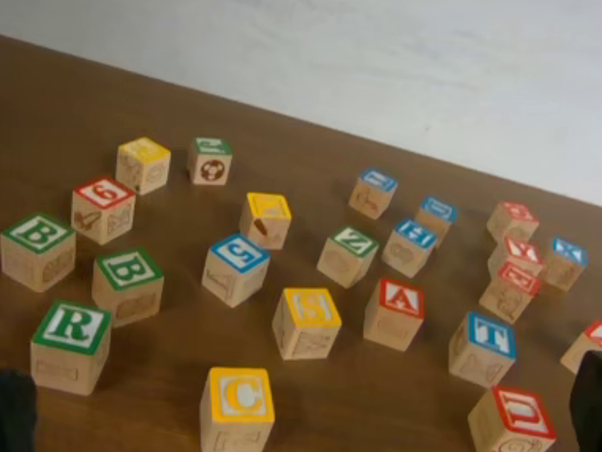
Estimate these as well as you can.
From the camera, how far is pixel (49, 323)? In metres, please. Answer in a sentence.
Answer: Along the camera's viewing axis, pixel (49, 323) is 0.247 metres out.
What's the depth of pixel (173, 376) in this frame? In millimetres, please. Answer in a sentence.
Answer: Measured from the camera, pixel (173, 376) is 279 millimetres away.
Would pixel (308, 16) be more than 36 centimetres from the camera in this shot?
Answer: yes
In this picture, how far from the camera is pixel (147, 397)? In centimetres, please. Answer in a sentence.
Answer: The distance from the camera to pixel (147, 397) is 26.5 centimetres.
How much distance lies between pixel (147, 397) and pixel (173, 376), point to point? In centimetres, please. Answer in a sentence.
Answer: The distance from pixel (147, 397) to pixel (173, 376) is 1.8 centimetres.
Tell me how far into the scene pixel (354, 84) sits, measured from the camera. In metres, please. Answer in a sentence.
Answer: In this image, the depth of pixel (354, 84) is roughly 0.580 metres.
